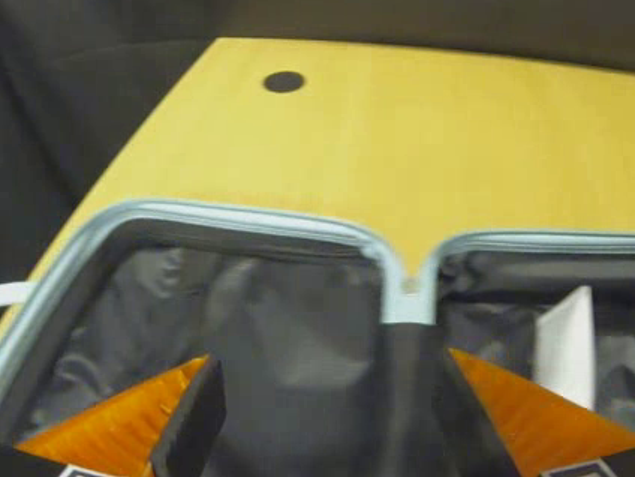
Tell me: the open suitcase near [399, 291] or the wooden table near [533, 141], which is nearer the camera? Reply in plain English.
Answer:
The closer one is the open suitcase.
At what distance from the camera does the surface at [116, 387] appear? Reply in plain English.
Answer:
Close to 261 mm.
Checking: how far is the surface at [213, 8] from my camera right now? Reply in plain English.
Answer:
The depth is 595 mm.
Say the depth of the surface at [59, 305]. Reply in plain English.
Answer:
273 mm, roughly.
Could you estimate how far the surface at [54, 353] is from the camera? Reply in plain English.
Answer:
269 mm from the camera.
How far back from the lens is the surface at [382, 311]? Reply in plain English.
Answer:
Depth: 265 mm.
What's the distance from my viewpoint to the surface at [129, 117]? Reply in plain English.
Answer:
The depth is 761 mm.
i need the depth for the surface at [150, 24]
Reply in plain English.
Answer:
It's about 621 mm away.
